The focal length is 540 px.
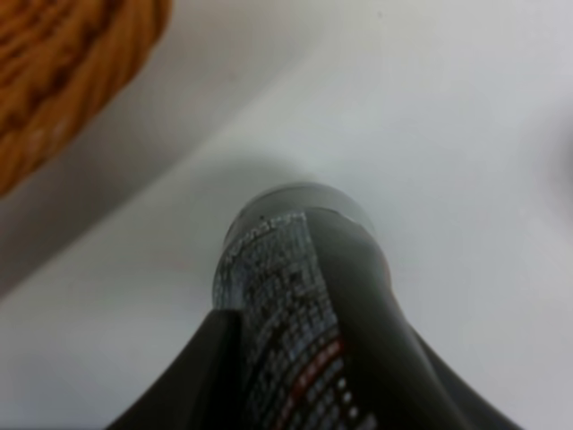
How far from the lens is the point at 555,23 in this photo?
0.179 meters

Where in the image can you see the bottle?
(299, 304)

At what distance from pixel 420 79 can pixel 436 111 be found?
1.3cm

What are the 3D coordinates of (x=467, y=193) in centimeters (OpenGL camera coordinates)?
(6.7, 0.9, -20.0)

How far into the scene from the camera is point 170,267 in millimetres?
231

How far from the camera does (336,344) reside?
0.080m

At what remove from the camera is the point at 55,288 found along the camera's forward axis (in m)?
0.245

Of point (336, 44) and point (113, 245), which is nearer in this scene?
point (336, 44)

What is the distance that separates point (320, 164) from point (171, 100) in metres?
0.063

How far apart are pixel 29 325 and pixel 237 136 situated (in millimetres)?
137

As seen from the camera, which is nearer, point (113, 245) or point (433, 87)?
point (433, 87)

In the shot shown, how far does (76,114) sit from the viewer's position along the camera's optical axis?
0.125 meters

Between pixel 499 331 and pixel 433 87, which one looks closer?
pixel 433 87

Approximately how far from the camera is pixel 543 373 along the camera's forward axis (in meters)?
0.215

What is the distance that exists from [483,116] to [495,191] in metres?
0.028

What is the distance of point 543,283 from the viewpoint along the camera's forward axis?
8.05 inches

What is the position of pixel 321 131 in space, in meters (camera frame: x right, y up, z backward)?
(0.014, 0.033, -0.203)

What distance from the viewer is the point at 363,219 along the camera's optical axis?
8.24 inches
